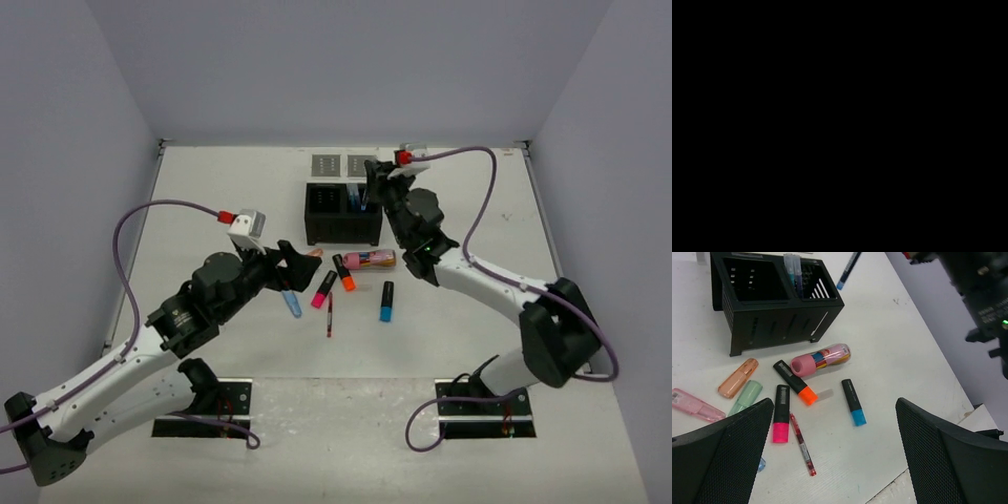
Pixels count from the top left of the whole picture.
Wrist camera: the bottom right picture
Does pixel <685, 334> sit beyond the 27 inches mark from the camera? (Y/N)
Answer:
N
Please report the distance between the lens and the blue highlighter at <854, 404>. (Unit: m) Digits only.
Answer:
0.438
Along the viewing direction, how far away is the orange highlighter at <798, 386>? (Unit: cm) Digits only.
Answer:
39.2
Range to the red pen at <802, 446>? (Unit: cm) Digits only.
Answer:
36.1
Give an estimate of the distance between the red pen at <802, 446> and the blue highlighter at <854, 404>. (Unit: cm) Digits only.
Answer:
13.8
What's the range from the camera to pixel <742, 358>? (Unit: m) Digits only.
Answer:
0.376
